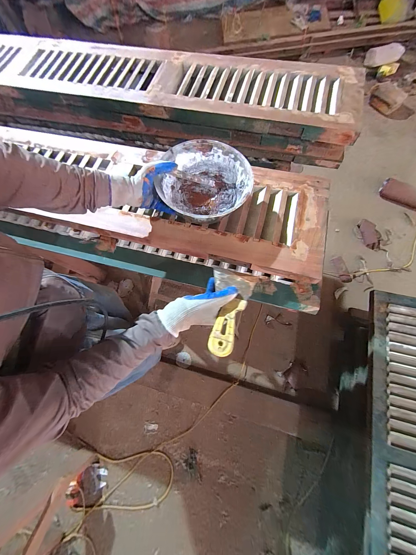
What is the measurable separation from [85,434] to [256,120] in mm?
1599

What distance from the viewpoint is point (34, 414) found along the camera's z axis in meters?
0.219

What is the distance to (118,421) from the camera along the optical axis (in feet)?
3.563

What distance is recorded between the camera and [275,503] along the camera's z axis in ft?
3.092

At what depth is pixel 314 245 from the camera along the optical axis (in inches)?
18.09

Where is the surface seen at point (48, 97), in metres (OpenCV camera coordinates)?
(-0.563, -0.633, 0.709)

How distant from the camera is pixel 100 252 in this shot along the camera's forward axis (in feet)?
1.757

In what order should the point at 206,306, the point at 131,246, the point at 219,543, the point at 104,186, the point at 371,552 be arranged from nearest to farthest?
the point at 206,306 < the point at 104,186 < the point at 131,246 < the point at 371,552 < the point at 219,543

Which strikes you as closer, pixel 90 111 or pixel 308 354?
pixel 90 111

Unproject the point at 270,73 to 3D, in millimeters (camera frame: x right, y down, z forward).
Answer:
(201, -657, 649)

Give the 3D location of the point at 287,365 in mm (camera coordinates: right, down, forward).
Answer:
(453, 500, 1142)

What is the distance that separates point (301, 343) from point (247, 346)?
31.1cm

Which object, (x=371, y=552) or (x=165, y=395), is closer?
(x=371, y=552)

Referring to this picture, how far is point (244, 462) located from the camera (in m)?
0.997

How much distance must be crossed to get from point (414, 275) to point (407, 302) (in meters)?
0.651

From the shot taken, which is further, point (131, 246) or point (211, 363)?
point (211, 363)

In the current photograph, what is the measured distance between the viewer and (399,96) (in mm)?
1774

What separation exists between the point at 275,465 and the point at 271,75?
1609mm

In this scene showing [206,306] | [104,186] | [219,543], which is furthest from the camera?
[219,543]

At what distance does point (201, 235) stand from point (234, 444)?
110.4cm

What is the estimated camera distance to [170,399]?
3.603 feet

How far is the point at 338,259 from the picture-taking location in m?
1.294

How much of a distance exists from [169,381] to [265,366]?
542 mm
